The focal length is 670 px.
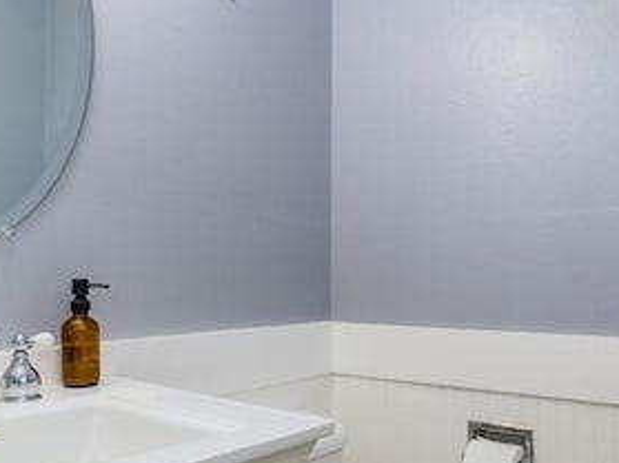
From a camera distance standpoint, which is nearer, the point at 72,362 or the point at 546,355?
the point at 72,362

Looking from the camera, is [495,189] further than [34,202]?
Yes

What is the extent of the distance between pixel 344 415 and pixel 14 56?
3.36ft

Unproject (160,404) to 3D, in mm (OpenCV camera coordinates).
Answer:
(-213, 254, 963)

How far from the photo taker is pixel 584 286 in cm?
128

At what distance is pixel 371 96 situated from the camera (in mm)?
1626

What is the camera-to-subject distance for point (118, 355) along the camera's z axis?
1.17 m

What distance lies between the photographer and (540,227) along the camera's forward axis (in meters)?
1.34

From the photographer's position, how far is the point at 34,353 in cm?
107

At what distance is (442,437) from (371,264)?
0.44 meters

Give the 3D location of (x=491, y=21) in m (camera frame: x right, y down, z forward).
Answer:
(0.39, -0.44, 1.45)

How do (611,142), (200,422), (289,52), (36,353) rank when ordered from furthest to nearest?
(289,52) → (611,142) → (36,353) → (200,422)

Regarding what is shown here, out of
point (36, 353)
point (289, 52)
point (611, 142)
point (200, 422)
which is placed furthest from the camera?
point (289, 52)

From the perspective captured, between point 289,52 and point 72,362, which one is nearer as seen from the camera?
point 72,362

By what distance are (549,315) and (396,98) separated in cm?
61

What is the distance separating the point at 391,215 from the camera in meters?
1.56

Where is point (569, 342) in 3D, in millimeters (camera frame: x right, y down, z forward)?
(519, 222, 1278)

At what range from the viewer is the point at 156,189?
129 cm

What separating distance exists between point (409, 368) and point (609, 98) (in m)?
0.70

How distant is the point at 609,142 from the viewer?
1.27 meters

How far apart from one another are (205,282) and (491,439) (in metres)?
0.68

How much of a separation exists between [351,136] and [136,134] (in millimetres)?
572

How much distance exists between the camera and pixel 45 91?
1.16 metres
